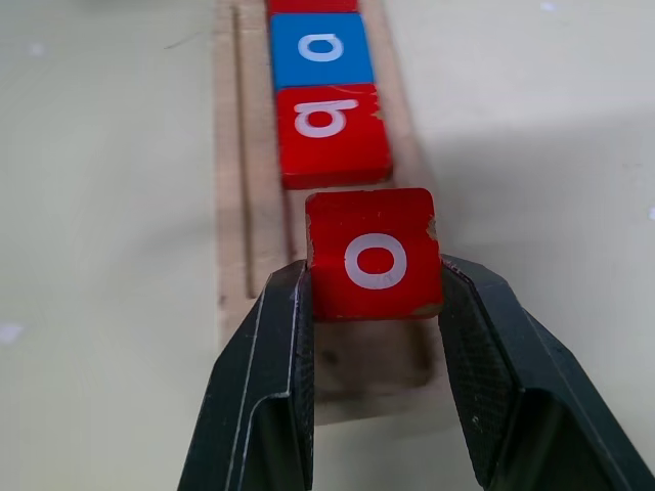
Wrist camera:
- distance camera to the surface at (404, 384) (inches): 3.8
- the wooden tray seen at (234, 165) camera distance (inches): 4.5
